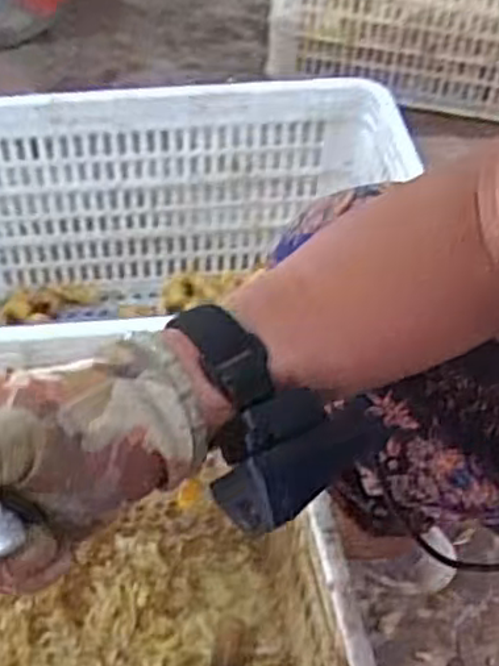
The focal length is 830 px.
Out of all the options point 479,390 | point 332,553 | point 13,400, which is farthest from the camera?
point 332,553

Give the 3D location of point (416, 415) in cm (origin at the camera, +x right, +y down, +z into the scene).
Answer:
(9.3, 4.7, 46.8)

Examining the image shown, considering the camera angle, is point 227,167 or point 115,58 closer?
point 227,167

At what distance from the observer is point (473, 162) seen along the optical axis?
1.322ft

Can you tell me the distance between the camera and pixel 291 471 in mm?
334

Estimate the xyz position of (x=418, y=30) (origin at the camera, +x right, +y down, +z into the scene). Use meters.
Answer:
(0.257, -0.460, 1.353)

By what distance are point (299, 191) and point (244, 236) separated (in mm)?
88

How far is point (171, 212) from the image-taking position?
1.039 metres

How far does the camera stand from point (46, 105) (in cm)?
90.1

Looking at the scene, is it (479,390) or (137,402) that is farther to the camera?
(479,390)

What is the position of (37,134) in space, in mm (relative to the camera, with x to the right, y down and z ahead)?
(-232, -214, 931)

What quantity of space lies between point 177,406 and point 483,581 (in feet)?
2.049

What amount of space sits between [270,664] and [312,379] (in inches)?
17.55

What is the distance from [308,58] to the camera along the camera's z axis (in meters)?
1.431

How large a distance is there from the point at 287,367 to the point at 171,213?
0.713 metres

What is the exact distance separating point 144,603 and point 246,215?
0.514 metres

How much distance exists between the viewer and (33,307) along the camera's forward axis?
1037mm

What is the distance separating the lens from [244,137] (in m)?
0.978

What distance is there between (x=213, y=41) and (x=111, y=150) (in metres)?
0.662

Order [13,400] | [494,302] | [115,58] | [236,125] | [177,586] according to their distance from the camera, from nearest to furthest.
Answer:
[13,400] < [494,302] < [177,586] < [236,125] < [115,58]

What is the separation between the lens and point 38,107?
0.900 meters

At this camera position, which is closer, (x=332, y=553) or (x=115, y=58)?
(x=332, y=553)

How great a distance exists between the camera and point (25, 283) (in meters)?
1.065
